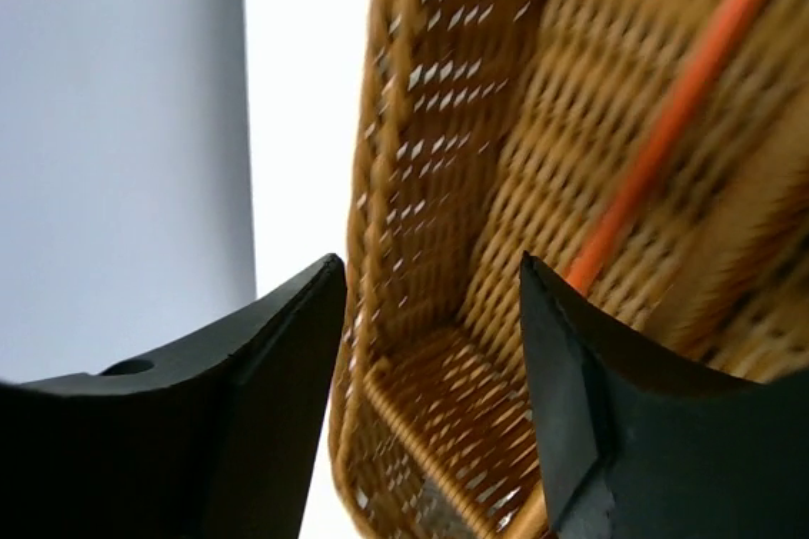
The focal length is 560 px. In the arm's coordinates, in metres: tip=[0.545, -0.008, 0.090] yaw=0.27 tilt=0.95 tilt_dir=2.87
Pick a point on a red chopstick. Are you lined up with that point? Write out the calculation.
Red chopstick: pixel (699, 70)
Spot straight below the gripper: (585, 204)
Offset right in the picture ~ 0.031 m
Offset up in the picture ~ 0.051 m
Picture right, in the arm's axes = (cos(yaw), sin(yaw)) = (cos(0.27), sin(0.27)) = (0.964, 0.267)
Picture up, in the arm's axes = (-sin(yaw), cos(yaw)) = (-0.267, 0.964)
Move = offset right * picture right + offset up * picture up = 0.031 * (0.964, 0.267) + 0.051 * (-0.267, 0.964) = (0.016, 0.057) m
Goal = tip + move = (0.545, -0.008) + (0.016, 0.057) = (0.561, 0.049) m
Distance to move = sqrt(0.016**2 + 0.057**2) = 0.059 m
Lined up (within 0.02 m)? 0.059 >= 0.02, so no
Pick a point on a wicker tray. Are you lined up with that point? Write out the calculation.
Wicker tray: pixel (415, 70)
Spot straight below the gripper: (585, 204)
Offset right in the picture ~ -0.029 m
Offset up in the picture ~ 0.045 m
Picture right, in the arm's axes = (cos(yaw), sin(yaw)) = (cos(0.27), sin(0.27)) = (0.964, 0.267)
Picture up, in the arm's axes = (-sin(yaw), cos(yaw)) = (-0.267, 0.964)
Move = offset right * picture right + offset up * picture up = -0.029 * (0.964, 0.267) + 0.045 * (-0.267, 0.964) = (-0.040, 0.036) m
Goal = tip + move = (0.545, -0.008) + (-0.040, 0.036) = (0.505, 0.028) m
Distance to move = sqrt((-0.040)**2 + 0.036**2) = 0.054 m
Lined up (within 0.02 m)? 0.054 >= 0.02, so no
